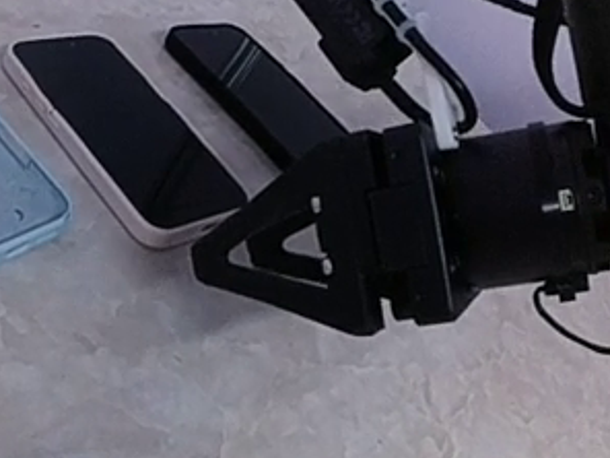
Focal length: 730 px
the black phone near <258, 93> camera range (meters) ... 0.46
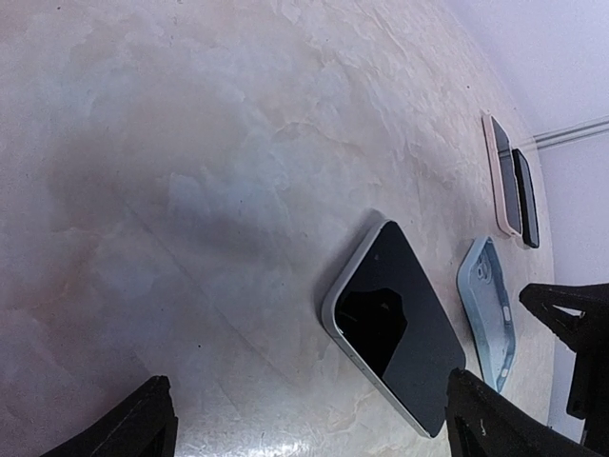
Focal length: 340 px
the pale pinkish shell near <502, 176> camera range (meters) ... 0.34
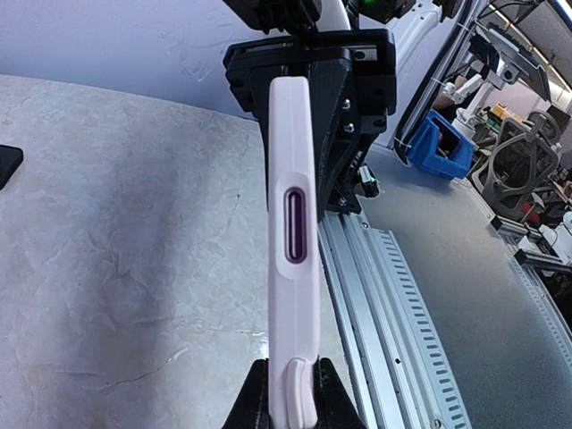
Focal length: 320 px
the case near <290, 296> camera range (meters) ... 0.07
